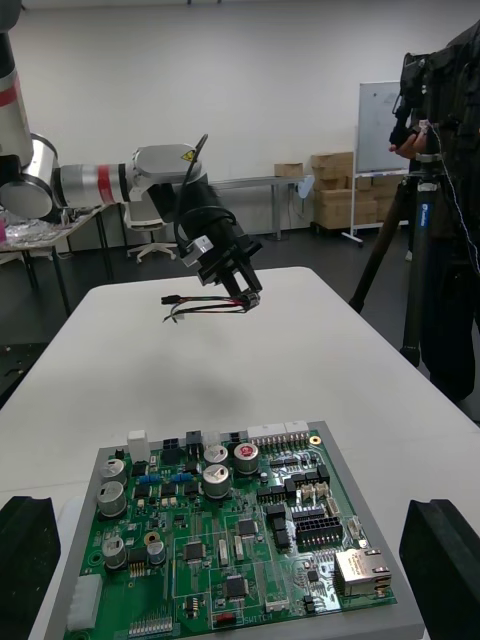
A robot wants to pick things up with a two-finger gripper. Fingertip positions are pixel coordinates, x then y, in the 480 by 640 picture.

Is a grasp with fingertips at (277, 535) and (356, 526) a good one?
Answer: Yes

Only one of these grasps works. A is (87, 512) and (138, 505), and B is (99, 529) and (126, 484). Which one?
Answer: A

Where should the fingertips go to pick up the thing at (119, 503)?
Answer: [[85, 516], [140, 495]]

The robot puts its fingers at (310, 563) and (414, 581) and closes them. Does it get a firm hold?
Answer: Yes

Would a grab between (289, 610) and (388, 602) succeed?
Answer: No

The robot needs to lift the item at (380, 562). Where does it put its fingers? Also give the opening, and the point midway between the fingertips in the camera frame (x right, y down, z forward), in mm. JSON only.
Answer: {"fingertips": [[348, 544], [374, 614]], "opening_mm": 38, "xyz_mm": [68, 139, 211]}

